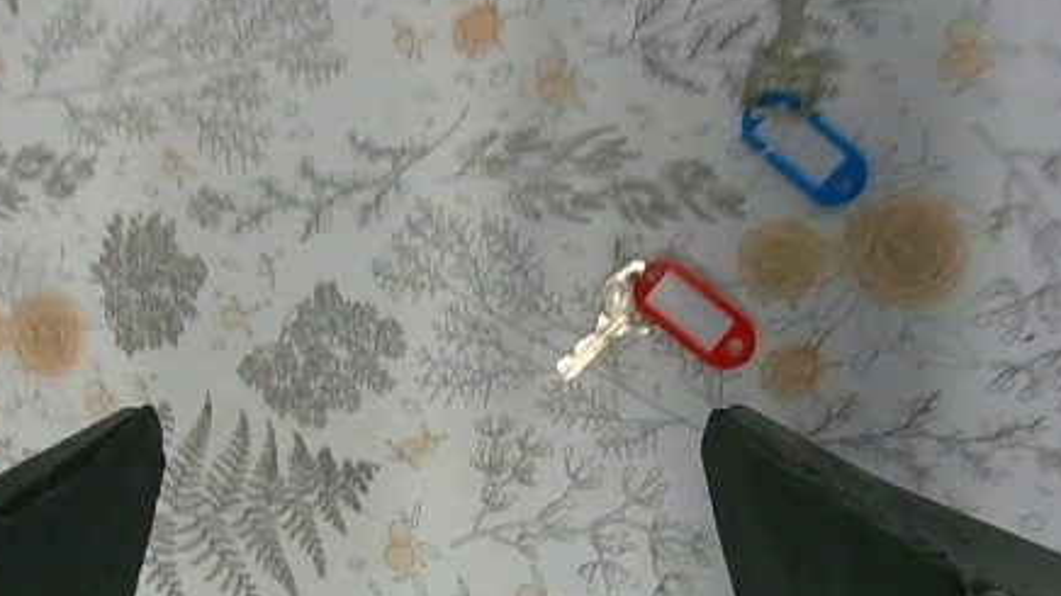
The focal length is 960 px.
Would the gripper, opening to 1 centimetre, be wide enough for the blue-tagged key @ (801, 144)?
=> No
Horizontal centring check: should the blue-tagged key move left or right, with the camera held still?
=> Left
